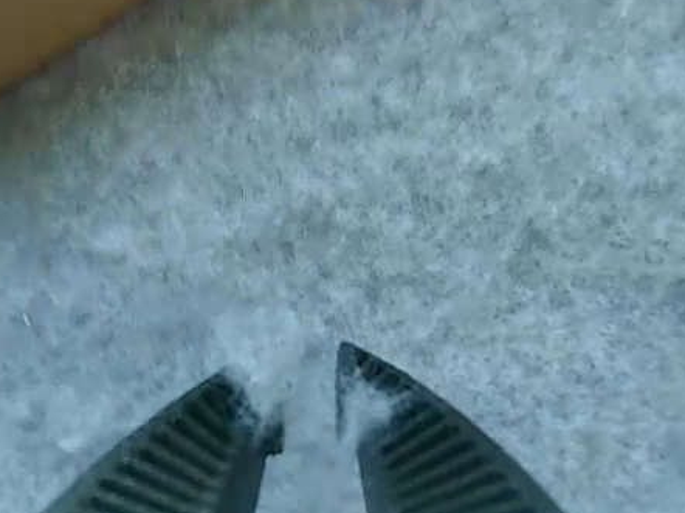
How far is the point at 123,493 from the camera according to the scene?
0.092 meters

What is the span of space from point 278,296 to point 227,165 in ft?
0.108

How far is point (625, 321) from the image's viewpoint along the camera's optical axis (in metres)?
0.133

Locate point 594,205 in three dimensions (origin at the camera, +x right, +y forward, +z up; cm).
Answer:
(4.9, 13.7, 1.0)

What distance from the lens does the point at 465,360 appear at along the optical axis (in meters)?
0.139

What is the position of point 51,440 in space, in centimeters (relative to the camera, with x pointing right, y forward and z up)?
(-6.7, 16.0, -4.3)

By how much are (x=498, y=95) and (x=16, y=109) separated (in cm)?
11.9

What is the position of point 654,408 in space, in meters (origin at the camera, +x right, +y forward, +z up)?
(0.057, 0.129, -0.028)

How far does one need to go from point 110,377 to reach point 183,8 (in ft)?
0.290

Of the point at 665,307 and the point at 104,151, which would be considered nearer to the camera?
the point at 665,307

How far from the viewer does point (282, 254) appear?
15.2 cm

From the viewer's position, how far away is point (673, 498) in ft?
0.415

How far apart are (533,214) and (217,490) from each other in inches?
3.19

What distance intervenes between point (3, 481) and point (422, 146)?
0.404 ft

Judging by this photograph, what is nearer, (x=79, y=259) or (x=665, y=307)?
(x=665, y=307)

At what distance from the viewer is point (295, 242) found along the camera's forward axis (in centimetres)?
15.2

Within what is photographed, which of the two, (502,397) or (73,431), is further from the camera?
(73,431)

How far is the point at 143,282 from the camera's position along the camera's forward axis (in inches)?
6.29

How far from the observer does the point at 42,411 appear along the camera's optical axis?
0.162 meters

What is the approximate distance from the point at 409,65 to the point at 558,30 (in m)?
0.031

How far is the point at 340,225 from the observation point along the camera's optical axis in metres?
0.149
